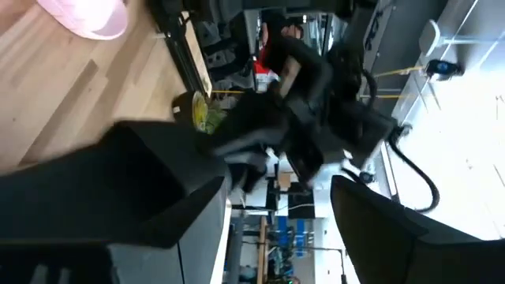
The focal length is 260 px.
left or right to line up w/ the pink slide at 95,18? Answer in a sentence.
Relative to the gripper, the pink slide at 95,18 is on the left.
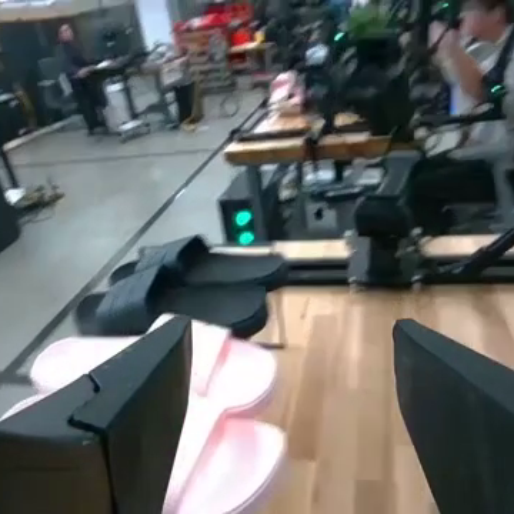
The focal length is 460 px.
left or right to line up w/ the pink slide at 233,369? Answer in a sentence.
Relative to the gripper, the pink slide at 233,369 is on the left.
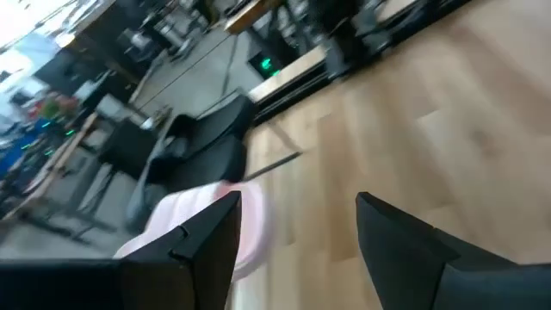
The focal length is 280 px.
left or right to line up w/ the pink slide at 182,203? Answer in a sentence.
Relative to the gripper, the pink slide at 182,203 is on the left.
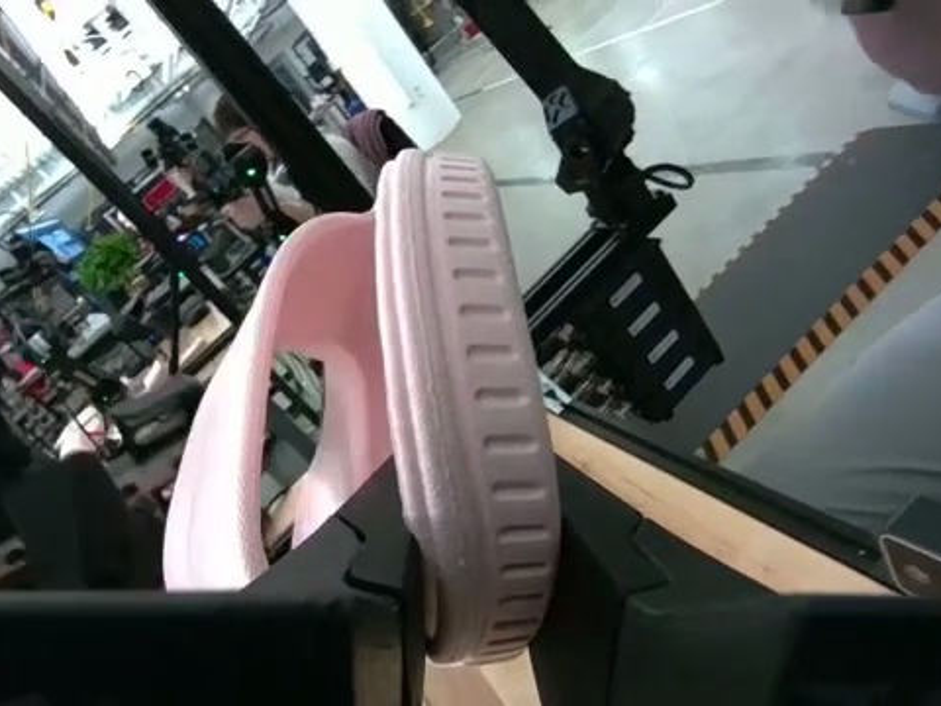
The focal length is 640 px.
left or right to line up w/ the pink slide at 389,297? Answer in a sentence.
Relative to the gripper, the pink slide at 389,297 is on the left.
